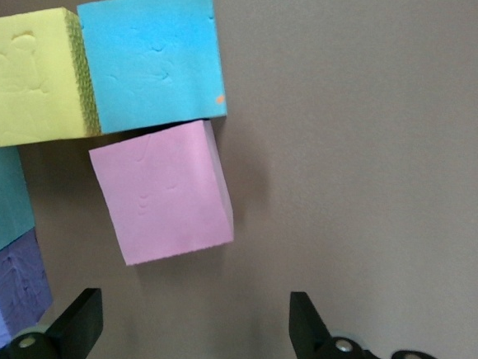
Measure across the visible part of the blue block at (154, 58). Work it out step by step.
Actual size ≈ 5.9 cm
Edge pixels: (90, 69), (217, 48)
Size in the image = √((217 − 90)² + (69 − 48)²) = 129 px
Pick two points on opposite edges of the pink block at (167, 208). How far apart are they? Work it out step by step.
Actual size ≈ 6.2 cm
Edge pixels: (149, 134), (179, 253)
Size in the image = √((179 − 149)² + (253 − 134)²) = 123 px
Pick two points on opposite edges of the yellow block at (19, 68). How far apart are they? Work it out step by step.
Actual size ≈ 5.7 cm
Edge pixels: (12, 15), (30, 142)
Size in the image = √((30 − 12)² + (142 − 15)²) = 128 px
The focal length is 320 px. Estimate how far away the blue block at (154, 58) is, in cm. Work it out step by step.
Distance = focal length × actual size ÷ size in the image = 320 × 5.9 ÷ 129 = 14.6 cm
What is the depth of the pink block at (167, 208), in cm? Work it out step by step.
Distance = focal length × actual size ÷ size in the image = 320 × 6.2 ÷ 123 = 16.1 cm
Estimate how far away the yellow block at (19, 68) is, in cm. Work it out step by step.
Distance = focal length × actual size ÷ size in the image = 320 × 5.7 ÷ 128 = 14.2 cm
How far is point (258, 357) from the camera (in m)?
0.248
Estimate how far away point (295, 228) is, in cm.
22.4
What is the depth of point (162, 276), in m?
0.235
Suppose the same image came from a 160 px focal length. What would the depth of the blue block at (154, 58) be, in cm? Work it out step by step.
Distance = focal length × actual size ÷ size in the image = 160 × 5.9 ÷ 129 = 7.3 cm
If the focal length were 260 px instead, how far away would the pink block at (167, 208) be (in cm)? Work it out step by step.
Distance = focal length × actual size ÷ size in the image = 260 × 6.2 ÷ 123 = 13.1 cm
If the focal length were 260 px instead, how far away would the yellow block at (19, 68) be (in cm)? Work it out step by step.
Distance = focal length × actual size ÷ size in the image = 260 × 5.7 ÷ 128 = 11.6 cm
